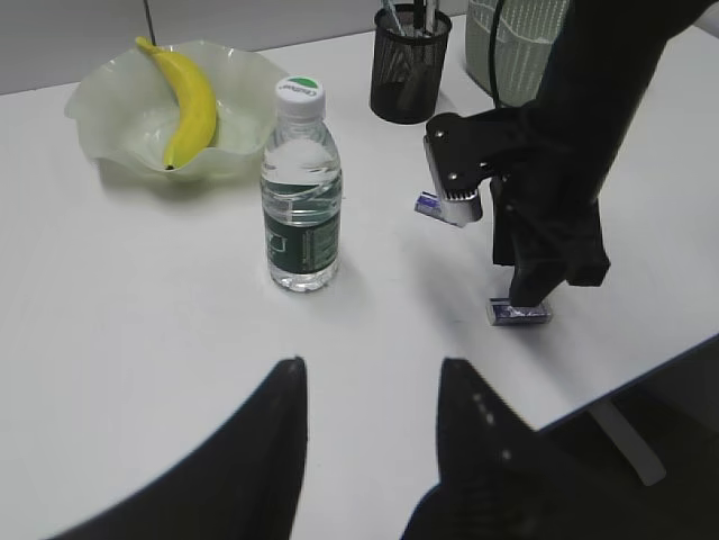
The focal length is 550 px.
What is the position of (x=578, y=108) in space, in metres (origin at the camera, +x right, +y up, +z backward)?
(0.112, 0.072, -0.285)

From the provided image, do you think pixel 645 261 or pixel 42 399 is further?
pixel 645 261

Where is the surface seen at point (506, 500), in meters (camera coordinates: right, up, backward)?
(0.018, -0.031, -0.070)

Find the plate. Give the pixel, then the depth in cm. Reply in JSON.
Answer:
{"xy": [111, 100], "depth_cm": 56.2}

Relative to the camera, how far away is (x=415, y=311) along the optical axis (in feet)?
1.46

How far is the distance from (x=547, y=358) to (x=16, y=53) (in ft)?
2.00

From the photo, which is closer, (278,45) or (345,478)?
(345,478)

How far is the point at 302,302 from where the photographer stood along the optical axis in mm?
444

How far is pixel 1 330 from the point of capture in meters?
0.41

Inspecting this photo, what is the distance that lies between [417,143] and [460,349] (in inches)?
10.41

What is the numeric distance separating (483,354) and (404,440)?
3.72 inches

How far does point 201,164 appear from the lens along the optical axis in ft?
1.63

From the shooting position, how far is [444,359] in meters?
0.41

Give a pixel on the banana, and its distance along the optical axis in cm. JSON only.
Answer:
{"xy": [188, 102], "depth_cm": 56.2}

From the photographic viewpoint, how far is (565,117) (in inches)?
11.52

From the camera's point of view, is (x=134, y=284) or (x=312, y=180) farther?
(x=134, y=284)

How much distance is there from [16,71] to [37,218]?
224mm

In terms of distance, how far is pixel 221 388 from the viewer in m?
0.39

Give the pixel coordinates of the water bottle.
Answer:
(299, 186)

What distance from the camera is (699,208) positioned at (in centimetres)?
55.9
